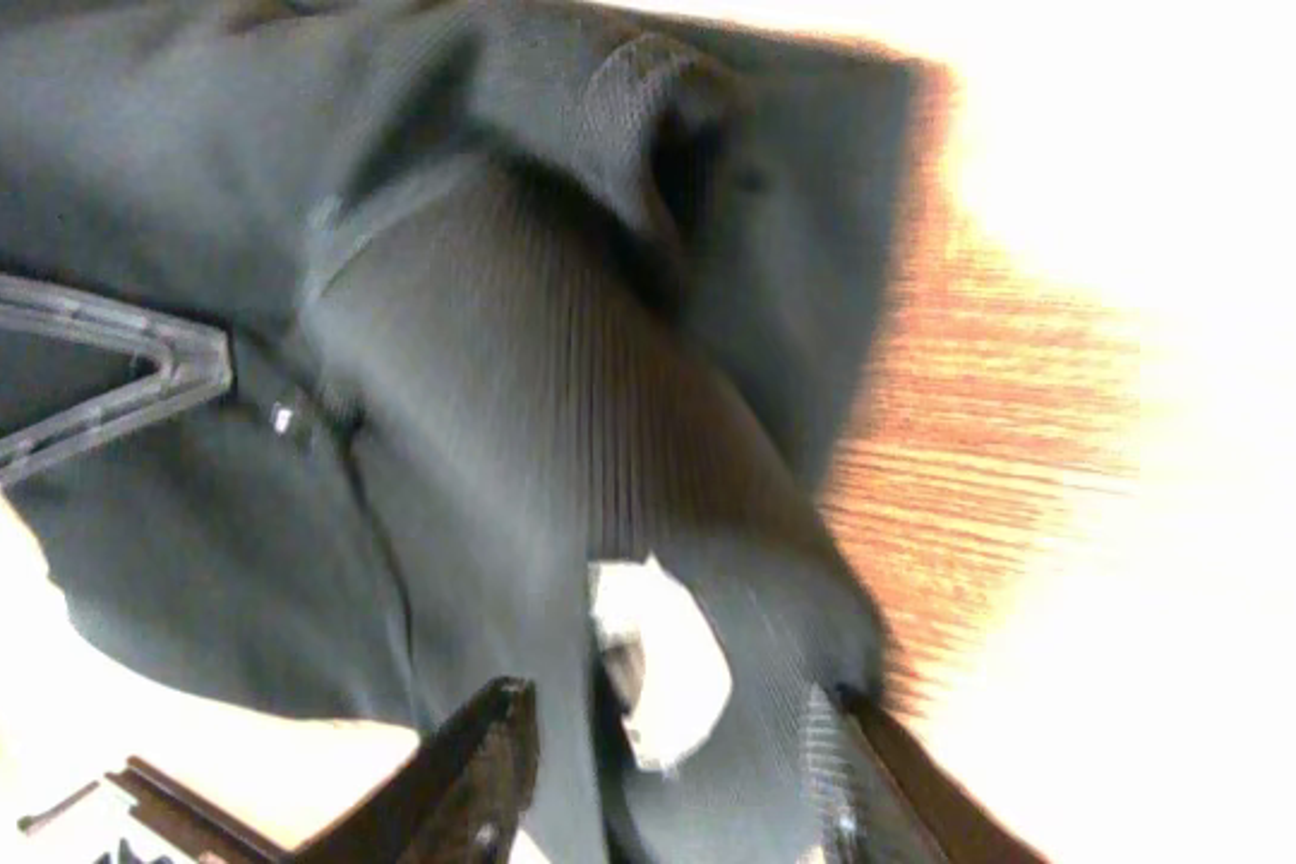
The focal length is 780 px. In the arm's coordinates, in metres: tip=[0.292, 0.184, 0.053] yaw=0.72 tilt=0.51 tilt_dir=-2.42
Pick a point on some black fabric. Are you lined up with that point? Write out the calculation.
Black fabric: at (517, 214)
Spot straight below the gripper: (752, 606)
Gap right in the picture ≈ -0.055 m
Gap up in the picture ≈ 0.050 m
Picture right, in the arm's axes = (cos(yaw), sin(yaw)) = (cos(0.72), sin(0.72)) = (0.752, 0.659)
Picture up, in the arm's axes = (-sin(yaw), cos(yaw)) = (-0.659, 0.752)
Move = gap right · picture right + gap up · picture up = -0.055 · (0.752, 0.659) + 0.050 · (-0.659, 0.752) = (-0.074, 0.001) m
Target = tip + move = (0.292, 0.184) + (-0.074, 0.001) = (0.218, 0.185) m
Distance to move = √((-0.074)² + 0.001²) = 0.074 m
Lined up (within 0.02 m)? 0.074 ≥ 0.02, so no
